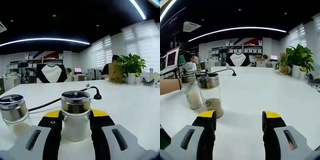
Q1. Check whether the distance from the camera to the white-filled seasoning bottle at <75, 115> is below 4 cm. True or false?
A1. False

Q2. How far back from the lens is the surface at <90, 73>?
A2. Somewhere near 238 cm.

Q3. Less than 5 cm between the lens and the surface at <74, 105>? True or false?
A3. False

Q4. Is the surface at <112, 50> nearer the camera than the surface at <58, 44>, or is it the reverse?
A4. The nearer one is the surface at <112, 50>.

